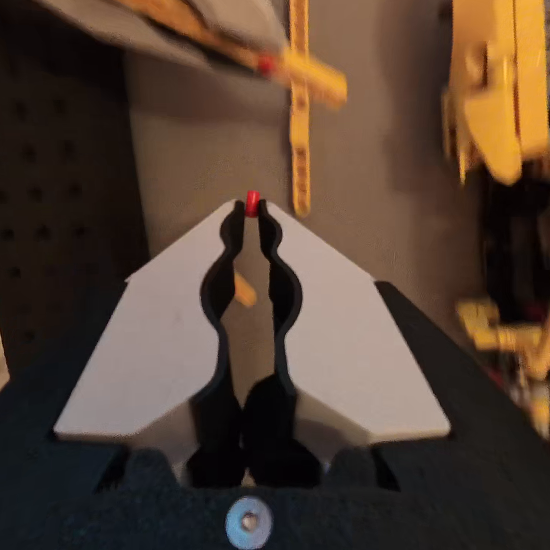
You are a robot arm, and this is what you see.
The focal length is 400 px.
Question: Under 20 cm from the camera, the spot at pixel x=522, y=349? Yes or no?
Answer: yes

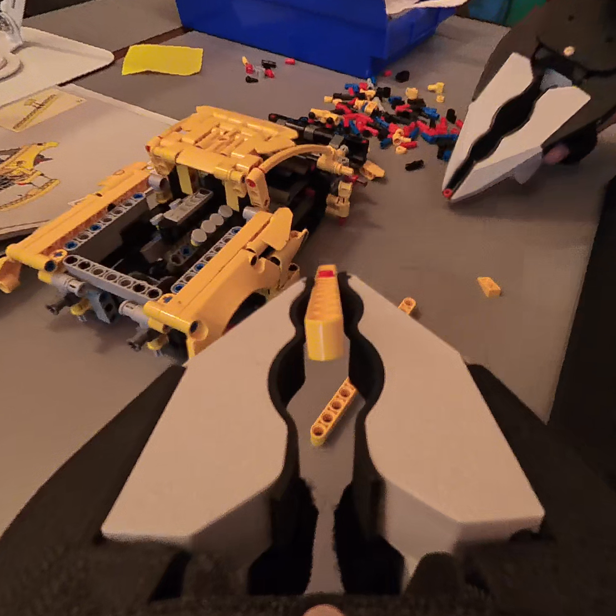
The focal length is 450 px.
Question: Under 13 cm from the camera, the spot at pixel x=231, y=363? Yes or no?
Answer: yes

